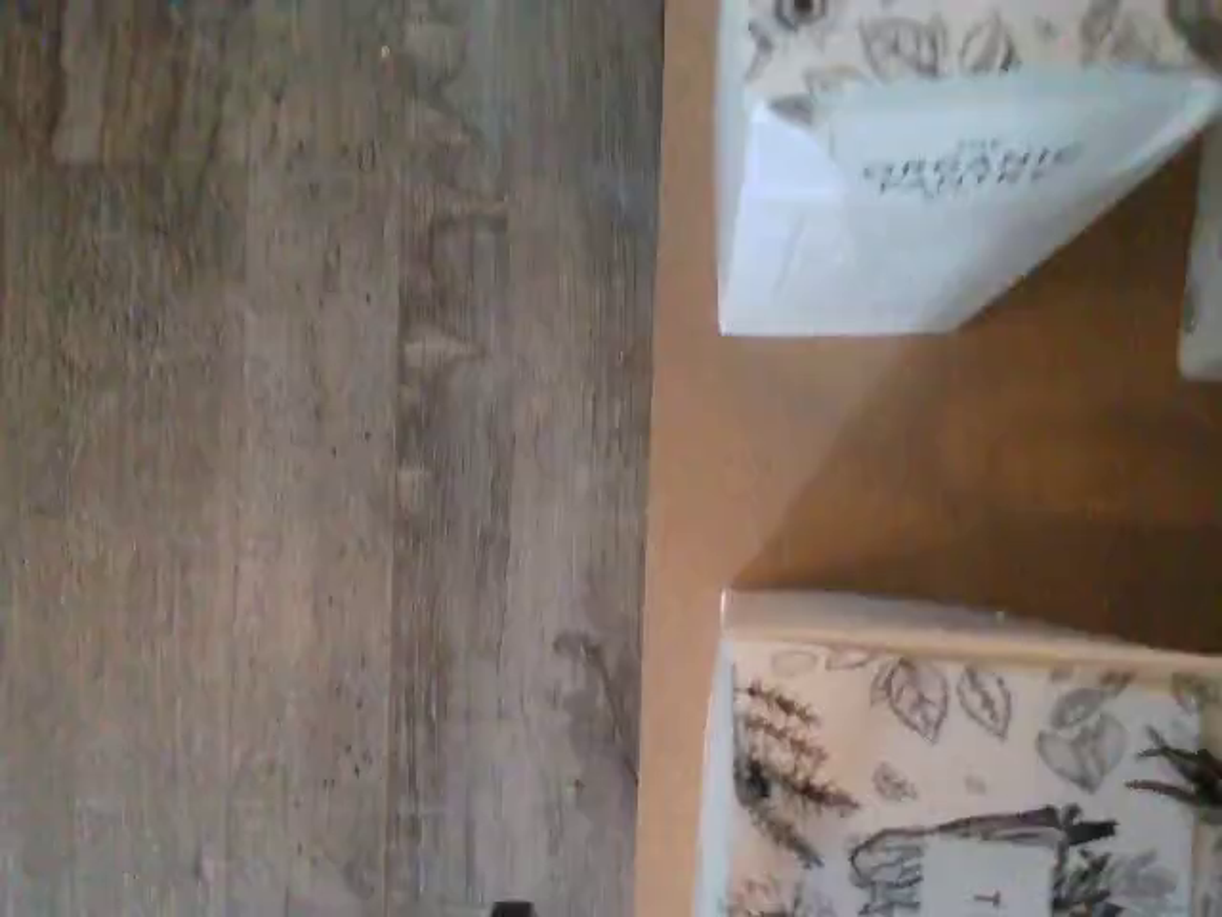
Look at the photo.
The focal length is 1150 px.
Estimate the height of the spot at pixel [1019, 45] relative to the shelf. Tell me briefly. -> The spot at pixel [1019, 45] is 18.8 cm above the shelf.
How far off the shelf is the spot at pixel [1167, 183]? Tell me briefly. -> Relative to the shelf, the height of the spot at pixel [1167, 183] is 0.0 cm.
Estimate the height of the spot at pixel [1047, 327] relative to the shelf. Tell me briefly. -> The spot at pixel [1047, 327] is 0.0 cm above the shelf.
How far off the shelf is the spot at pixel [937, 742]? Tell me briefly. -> The spot at pixel [937, 742] is 18.9 cm above the shelf.
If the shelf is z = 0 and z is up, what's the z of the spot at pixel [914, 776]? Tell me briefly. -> Measured up from the shelf, the spot at pixel [914, 776] is at 18.9 cm.
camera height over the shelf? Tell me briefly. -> The camera is 32.9 cm above the shelf.
